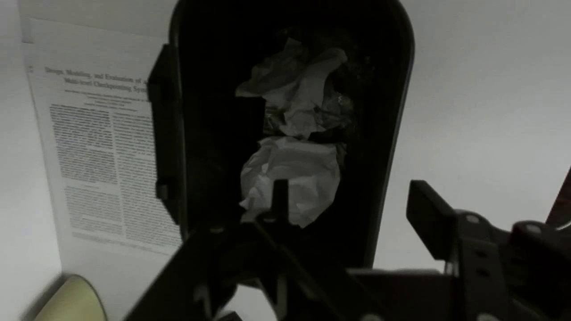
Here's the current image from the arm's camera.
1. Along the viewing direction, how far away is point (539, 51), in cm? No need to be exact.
It's about 28 centimeters away.
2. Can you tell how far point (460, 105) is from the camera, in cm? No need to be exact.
31 centimeters from the camera.
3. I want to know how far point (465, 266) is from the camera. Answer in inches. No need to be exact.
It's roughly 4 inches from the lens.
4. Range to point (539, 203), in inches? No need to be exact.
It's about 13 inches away.
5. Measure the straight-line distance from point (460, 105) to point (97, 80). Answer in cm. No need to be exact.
Roughly 40 centimeters in a straight line.
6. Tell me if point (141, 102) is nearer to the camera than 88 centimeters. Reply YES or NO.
YES
